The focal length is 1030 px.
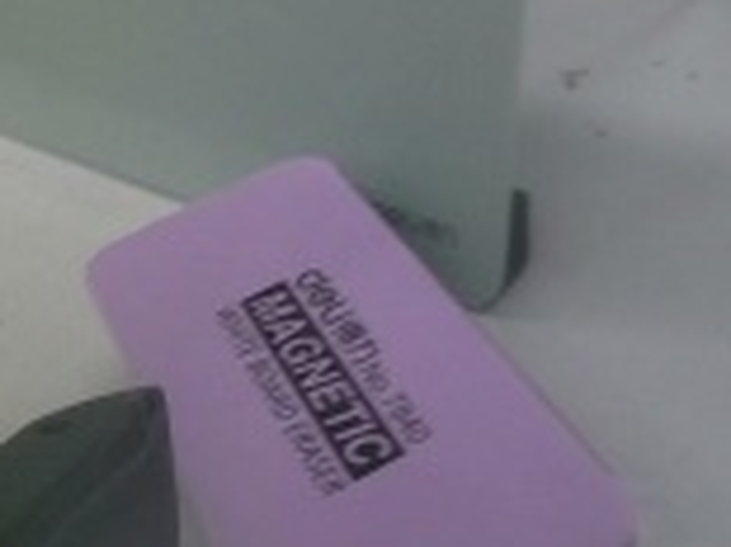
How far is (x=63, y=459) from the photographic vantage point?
0.085 meters

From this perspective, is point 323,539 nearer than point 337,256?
Yes

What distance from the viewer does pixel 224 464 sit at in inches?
5.97

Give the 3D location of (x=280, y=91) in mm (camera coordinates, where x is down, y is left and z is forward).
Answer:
(-36, 16, 217)

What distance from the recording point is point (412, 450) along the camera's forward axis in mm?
144

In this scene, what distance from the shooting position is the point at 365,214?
0.186 m

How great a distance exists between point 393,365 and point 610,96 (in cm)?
11.6

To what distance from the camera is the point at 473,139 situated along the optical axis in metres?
0.188

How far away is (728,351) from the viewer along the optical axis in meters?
0.178

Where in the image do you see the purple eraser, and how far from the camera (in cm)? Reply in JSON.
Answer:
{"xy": [374, 483], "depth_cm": 14.2}

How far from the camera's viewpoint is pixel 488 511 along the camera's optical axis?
0.134 meters

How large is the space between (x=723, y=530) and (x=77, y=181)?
18.1 centimetres

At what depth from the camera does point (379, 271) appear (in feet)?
0.569

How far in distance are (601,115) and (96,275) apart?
11.9 centimetres

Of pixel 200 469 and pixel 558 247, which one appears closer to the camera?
pixel 200 469

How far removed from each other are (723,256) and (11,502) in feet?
0.505

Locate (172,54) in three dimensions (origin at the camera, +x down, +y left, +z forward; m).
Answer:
(-0.047, 0.040, 0.236)

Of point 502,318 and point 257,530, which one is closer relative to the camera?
point 257,530
